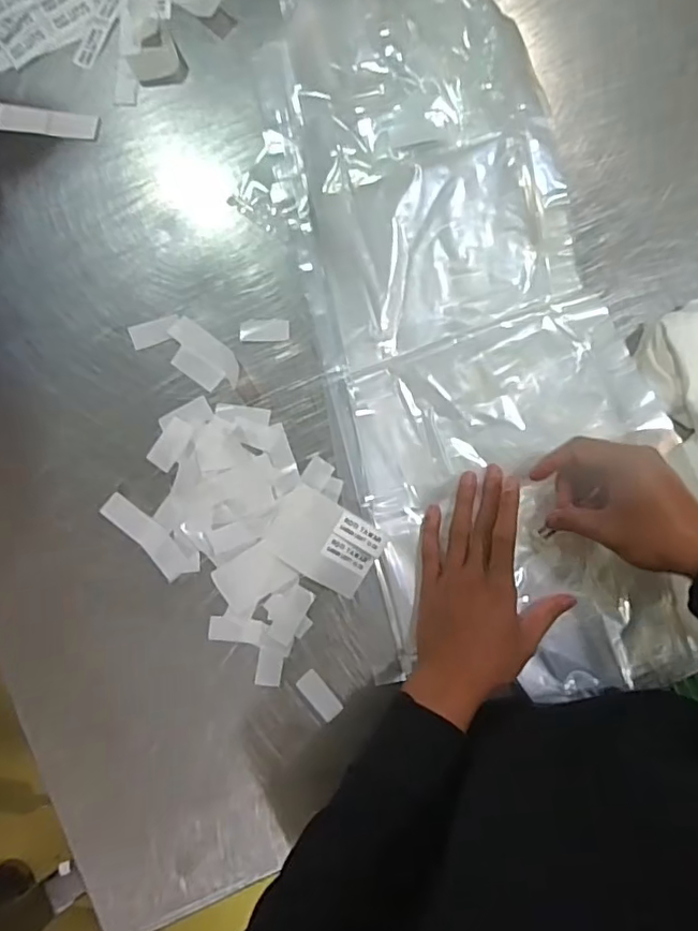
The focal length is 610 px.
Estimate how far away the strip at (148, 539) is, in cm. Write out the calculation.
Endpoints: (111, 496), (190, 574)
True size ≈ 9.4 cm
Apparent size = √((190 - 111)² + (574 - 496)²) = 111 px
Distance = focal length · true size / apparent size = 610 · 9.4 / 111 = 51.7 cm
